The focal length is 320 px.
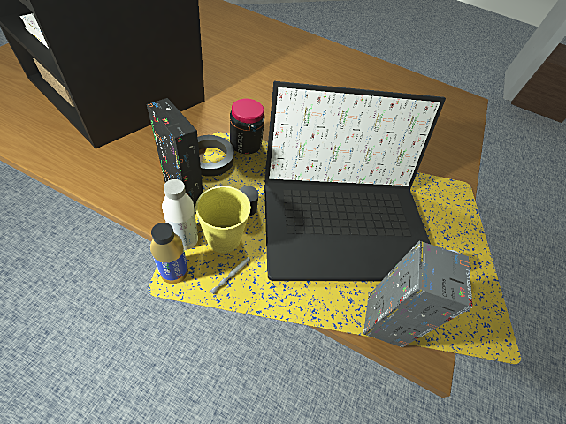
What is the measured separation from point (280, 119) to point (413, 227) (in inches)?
14.14

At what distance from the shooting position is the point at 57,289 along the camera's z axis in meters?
1.235

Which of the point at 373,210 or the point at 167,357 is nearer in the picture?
the point at 373,210

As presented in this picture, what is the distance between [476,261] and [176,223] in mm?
602

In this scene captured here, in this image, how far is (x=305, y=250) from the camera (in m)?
0.612

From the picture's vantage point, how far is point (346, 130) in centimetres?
64.9

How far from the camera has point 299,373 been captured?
1179 mm

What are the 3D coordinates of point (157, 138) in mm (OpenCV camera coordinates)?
(-220, -130, 562)

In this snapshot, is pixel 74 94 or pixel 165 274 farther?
pixel 74 94

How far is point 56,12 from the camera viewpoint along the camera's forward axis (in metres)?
0.503

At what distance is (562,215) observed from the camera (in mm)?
1872

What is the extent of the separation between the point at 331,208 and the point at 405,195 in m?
0.189

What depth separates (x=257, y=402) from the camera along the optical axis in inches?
43.54

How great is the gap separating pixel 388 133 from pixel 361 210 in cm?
16.9

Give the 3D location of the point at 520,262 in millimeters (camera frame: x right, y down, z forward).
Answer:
(1208, 259, 1625)

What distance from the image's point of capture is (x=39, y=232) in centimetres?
136.0

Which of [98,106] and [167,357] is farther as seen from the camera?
[167,357]
